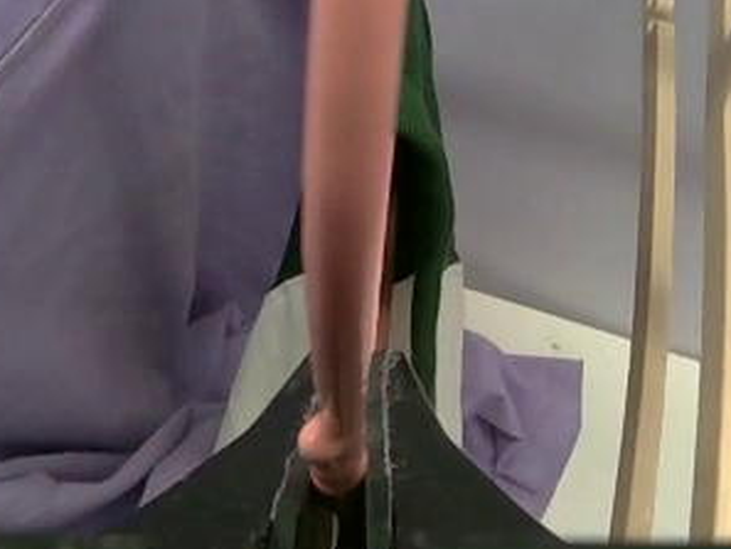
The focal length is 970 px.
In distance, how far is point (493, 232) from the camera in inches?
24.03

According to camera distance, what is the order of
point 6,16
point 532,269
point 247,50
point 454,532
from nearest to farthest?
point 454,532, point 6,16, point 247,50, point 532,269

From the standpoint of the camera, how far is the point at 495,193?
1.901ft

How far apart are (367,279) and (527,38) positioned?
0.413m

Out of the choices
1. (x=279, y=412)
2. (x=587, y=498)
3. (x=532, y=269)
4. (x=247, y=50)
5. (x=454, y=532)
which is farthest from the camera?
(x=532, y=269)

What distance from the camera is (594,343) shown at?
0.631 metres

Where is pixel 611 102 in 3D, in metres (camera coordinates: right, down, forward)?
(0.126, -0.088, 0.487)

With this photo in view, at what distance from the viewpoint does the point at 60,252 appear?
279 mm

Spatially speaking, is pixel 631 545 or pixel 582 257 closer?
pixel 631 545

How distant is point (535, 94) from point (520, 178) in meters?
0.069

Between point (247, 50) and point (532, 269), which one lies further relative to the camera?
point (532, 269)

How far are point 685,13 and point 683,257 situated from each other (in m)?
0.191

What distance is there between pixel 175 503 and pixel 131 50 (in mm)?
216

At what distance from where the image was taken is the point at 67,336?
0.297m

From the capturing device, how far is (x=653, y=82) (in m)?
0.327

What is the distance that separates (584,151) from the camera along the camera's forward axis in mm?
523

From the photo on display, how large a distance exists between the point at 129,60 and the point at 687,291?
1.341 ft

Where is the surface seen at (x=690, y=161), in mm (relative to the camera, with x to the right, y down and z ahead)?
(170, -59, 498)

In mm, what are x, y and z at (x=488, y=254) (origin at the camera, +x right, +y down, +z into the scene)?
(81, -13, 630)

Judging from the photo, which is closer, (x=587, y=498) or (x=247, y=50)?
(x=247, y=50)

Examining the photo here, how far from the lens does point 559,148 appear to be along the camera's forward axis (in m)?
0.530

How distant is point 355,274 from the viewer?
0.086 metres

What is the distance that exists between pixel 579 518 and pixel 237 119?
0.308 meters
